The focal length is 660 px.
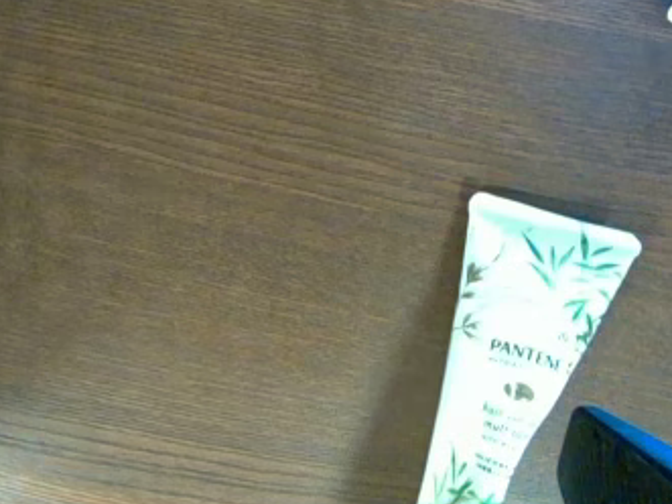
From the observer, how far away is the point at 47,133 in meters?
0.32

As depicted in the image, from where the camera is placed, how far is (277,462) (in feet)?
1.13

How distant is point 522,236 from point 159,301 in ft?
0.59

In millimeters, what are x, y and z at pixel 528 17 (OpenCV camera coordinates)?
(92, -114, 327)

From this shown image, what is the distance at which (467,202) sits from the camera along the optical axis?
33.5 cm

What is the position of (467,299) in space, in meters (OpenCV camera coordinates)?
(0.060, 0.022, 0.322)

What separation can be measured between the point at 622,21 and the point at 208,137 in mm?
207

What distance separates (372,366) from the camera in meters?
0.34

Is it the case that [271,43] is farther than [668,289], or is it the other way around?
[668,289]

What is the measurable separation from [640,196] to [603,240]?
3.8 centimetres

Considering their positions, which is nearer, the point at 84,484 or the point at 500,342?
the point at 500,342

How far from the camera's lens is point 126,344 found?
1.091 ft

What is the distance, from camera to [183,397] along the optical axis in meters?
0.34

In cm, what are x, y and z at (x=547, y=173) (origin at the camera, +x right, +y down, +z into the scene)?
(10.1, -3.9, 33.6)

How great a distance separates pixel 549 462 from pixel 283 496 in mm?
134

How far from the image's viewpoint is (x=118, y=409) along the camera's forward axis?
1.101ft

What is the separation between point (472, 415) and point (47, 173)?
23.7cm

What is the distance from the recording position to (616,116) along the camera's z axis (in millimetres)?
335

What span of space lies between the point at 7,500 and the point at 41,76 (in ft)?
0.74

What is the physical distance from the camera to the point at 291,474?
34.5cm
